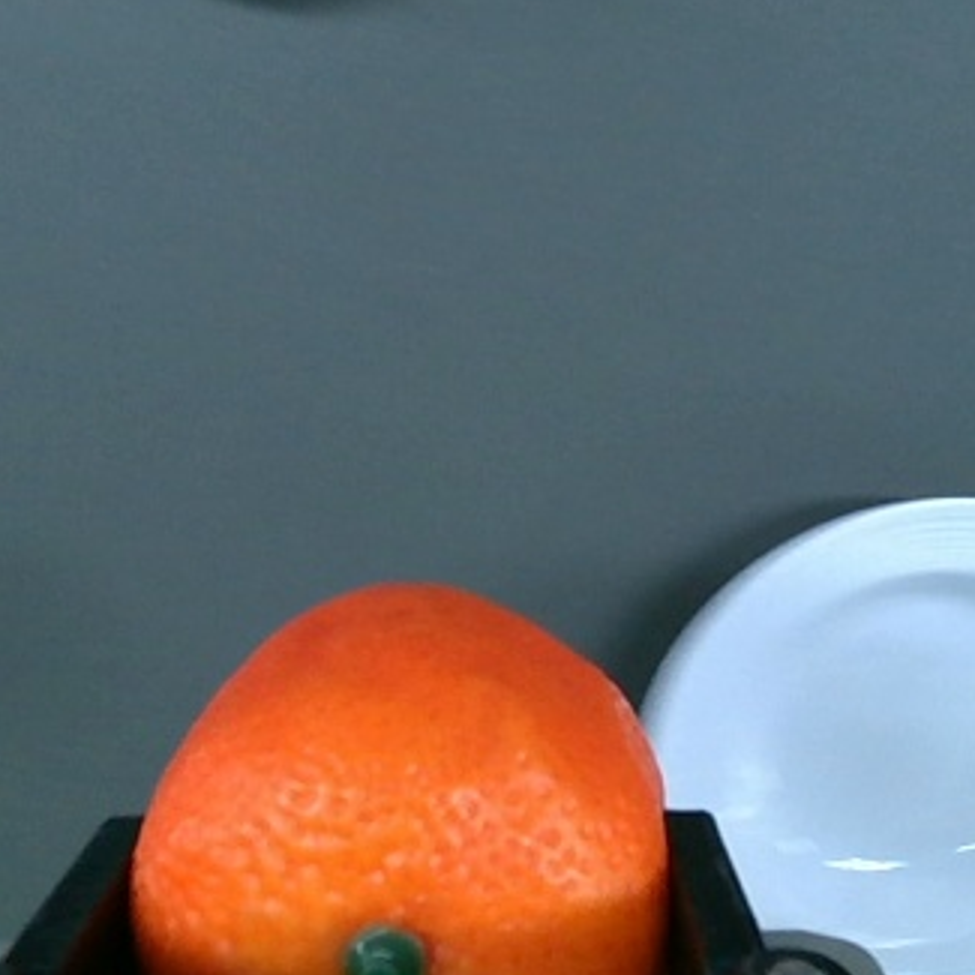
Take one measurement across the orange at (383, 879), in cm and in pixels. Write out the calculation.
Actual size ≈ 6.3 cm
Opposite edges: (133, 879), (664, 879)
Size in the image = 664 − 133 = 531 px
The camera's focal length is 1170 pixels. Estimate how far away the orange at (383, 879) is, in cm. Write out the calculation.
Depth = focal length × actual size ÷ size in the image = 1170 × 6.3 ÷ 531 = 13.9 cm
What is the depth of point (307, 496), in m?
0.439
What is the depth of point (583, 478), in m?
0.441
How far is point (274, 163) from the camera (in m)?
0.406
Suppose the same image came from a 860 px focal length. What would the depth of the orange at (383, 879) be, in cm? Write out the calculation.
Depth = focal length × actual size ÷ size in the image = 860 × 6.3 ÷ 531 = 10.2 cm
